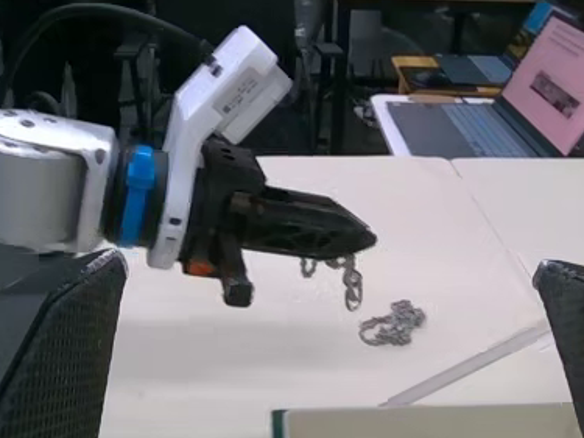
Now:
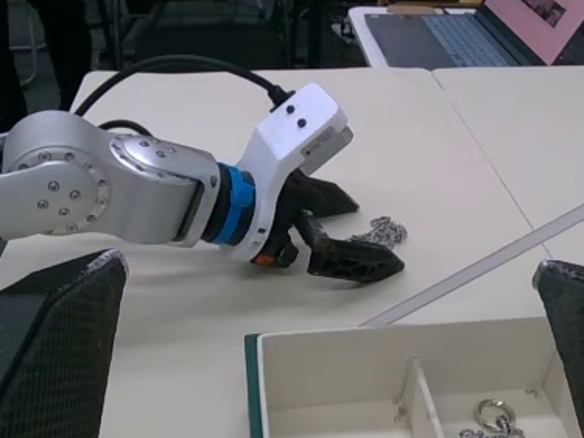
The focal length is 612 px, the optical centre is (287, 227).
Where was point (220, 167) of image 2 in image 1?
moved
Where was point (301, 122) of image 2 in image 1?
moved
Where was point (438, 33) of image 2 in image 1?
[457, 122]
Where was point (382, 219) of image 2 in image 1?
[402, 302]
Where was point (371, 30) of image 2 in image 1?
[393, 117]
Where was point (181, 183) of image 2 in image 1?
moved
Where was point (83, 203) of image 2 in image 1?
moved
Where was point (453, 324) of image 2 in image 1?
[469, 407]
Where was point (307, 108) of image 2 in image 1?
moved
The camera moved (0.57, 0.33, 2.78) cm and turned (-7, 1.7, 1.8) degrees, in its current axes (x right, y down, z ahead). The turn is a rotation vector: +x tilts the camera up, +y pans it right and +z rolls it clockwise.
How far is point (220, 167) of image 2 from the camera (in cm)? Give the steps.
In image 1: it moved, so can't triangulate
Estimated depth ≈ 35.8 cm
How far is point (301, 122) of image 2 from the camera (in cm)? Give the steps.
In image 1: it moved, so can't triangulate
Estimated depth ≈ 35.8 cm
